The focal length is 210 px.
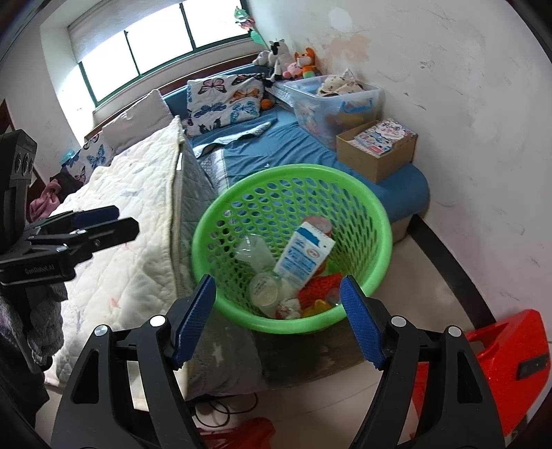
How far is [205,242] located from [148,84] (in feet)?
7.80

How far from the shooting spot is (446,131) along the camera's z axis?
0.49 metres

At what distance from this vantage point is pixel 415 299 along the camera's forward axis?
702 millimetres

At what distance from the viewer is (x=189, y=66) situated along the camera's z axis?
1649mm

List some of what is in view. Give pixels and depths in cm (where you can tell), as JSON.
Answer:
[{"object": "white-and-blue milk carton", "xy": [304, 256], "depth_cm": 34.1}, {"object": "red stool", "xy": [511, 345]}, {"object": "cable", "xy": [224, 408]}, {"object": "green perforated basket", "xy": [293, 169], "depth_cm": 35.6}, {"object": "clear lidded bowl", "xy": [264, 290]}, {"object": "red wrapper", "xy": [321, 287], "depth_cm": 36.8}]

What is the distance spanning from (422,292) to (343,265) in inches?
23.34

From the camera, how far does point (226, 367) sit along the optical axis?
219 mm

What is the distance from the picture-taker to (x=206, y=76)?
5.036 feet

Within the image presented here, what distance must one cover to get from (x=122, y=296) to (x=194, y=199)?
0.842 feet

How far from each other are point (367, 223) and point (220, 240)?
23.1 centimetres

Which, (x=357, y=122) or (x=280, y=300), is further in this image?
(x=357, y=122)

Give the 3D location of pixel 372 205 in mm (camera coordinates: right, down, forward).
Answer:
(129, -23, 268)

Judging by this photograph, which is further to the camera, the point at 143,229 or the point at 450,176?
the point at 450,176

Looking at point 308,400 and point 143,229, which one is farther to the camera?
point 308,400

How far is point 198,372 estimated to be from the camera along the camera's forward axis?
16.1 centimetres

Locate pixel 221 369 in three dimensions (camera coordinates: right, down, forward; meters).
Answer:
(-0.067, 0.175, 0.203)

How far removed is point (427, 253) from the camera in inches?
31.42

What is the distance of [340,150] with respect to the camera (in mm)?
746
